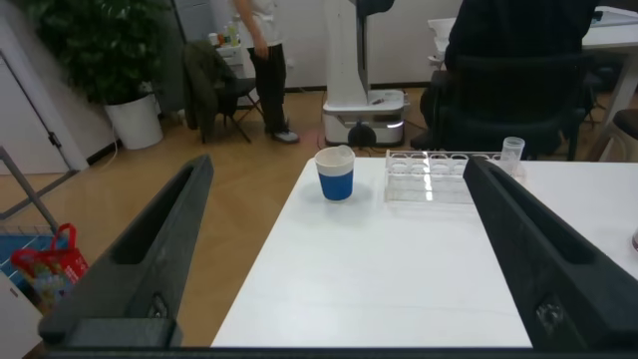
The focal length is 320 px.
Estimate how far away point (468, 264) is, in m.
0.479
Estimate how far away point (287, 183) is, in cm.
204.0
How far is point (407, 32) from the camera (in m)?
3.232
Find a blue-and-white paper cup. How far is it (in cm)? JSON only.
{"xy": [335, 158], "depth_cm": 64.0}
